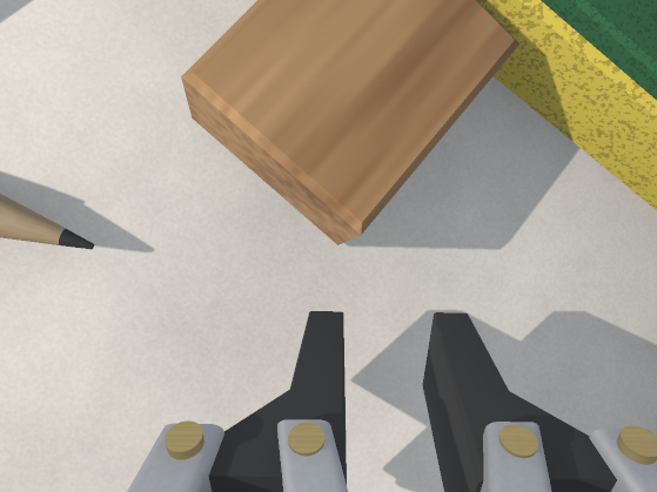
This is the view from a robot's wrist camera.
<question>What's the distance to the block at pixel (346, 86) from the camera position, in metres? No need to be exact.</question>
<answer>Estimated at 0.08 metres.</answer>
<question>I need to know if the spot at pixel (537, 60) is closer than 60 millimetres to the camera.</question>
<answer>no</answer>
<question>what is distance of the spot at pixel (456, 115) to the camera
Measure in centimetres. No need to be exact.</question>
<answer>Roughly 9 centimetres from the viewpoint.</answer>
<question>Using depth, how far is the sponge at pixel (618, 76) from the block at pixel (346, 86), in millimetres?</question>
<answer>I get 54 millimetres.</answer>
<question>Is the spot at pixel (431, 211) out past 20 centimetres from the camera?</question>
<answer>no</answer>
